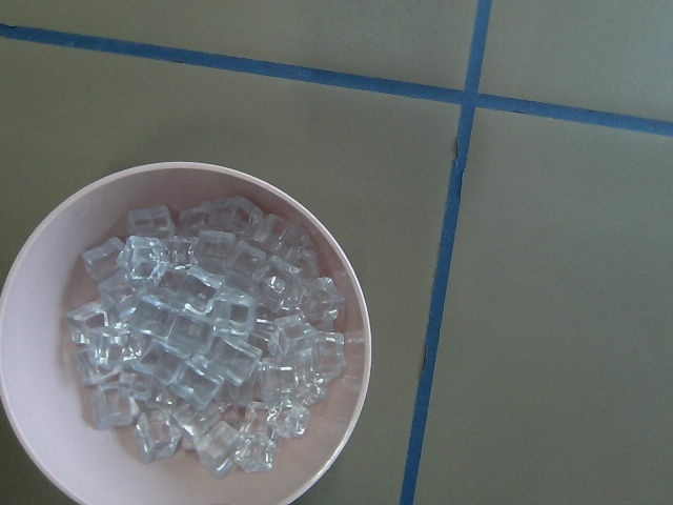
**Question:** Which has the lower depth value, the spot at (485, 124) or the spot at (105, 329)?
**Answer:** The spot at (105, 329)

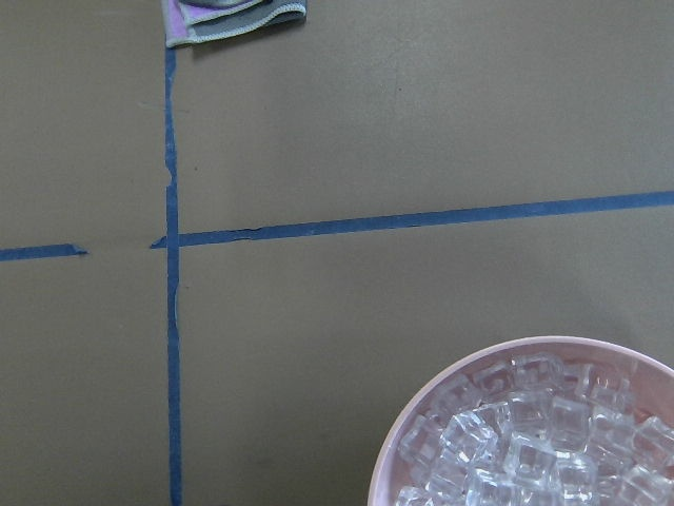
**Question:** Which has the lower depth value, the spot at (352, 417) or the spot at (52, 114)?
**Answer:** The spot at (352, 417)

